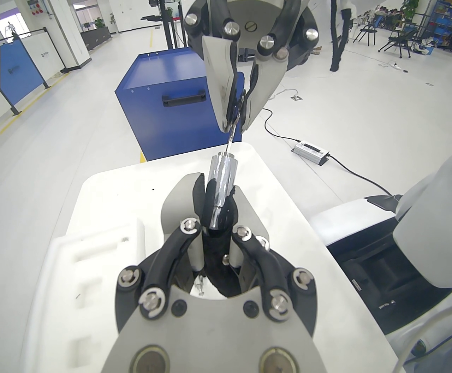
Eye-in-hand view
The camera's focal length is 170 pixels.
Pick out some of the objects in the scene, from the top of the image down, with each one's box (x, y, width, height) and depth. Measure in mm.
- black folding chair: [353, 16, 30, 30]; 4340 mm
- green potted plant: [94, 18, 11, 11]; 5001 mm
- blue metal cabinet: [115, 48, 113, 112]; 531 mm
- silver power adapter: [292, 141, 37, 25]; 1378 mm
- white foam tray: [21, 220, 124, 153]; 263 mm

